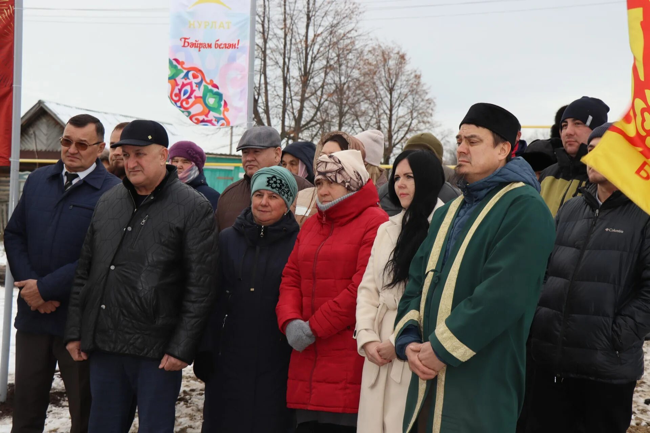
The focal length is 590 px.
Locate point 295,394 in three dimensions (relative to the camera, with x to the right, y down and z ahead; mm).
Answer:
(-156, 934, 3111)

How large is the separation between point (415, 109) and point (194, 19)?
31990 millimetres

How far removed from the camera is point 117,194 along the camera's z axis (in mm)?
3463

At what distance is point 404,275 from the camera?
2.97 metres

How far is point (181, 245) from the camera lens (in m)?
3.27

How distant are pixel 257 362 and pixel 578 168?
257 cm

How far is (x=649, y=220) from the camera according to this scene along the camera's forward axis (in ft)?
10.3

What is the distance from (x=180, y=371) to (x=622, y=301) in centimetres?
242

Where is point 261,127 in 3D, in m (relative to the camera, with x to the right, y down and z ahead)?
(-0.49, -0.68, 4.54)

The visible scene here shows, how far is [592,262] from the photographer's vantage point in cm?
322

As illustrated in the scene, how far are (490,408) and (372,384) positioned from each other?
0.71 m

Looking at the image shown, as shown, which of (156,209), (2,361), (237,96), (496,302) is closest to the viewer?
(496,302)

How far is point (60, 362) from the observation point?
379 cm

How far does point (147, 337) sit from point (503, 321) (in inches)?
73.0

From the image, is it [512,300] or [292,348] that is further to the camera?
[292,348]

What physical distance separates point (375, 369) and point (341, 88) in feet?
90.4

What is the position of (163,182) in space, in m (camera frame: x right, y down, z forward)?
(-0.92, -0.20, 3.38)

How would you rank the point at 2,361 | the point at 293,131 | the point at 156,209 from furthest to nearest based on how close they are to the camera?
the point at 293,131, the point at 2,361, the point at 156,209

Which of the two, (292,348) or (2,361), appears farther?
(2,361)

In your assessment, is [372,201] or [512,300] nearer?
[512,300]

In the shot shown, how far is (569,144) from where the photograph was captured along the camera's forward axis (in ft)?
13.7

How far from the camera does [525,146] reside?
17.7 ft

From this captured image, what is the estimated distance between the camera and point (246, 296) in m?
3.38
